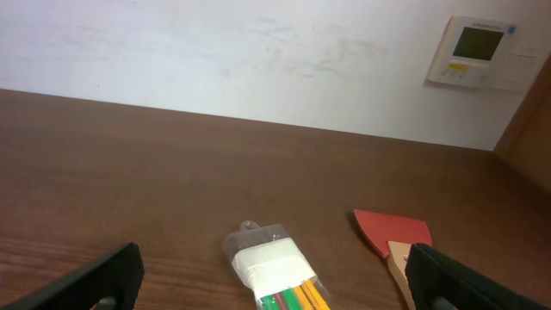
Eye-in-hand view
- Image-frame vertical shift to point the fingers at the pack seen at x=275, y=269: down
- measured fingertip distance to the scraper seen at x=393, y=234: 11.8 inches
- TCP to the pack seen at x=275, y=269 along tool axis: 4.6 inches
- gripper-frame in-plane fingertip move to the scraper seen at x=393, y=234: right by 5.9 inches, down by 6.4 inches
